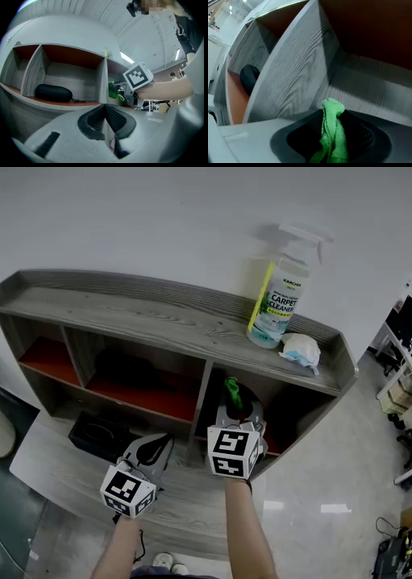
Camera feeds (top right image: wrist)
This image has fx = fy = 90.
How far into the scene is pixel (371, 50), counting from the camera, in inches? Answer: 4.8 inches
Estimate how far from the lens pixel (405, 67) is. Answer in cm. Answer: 10.0 centimeters
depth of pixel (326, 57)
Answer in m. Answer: 0.144 meters
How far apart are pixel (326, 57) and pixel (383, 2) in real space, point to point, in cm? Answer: 11.3 centimeters
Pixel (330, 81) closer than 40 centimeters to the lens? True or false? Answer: true
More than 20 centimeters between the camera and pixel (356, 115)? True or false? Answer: false
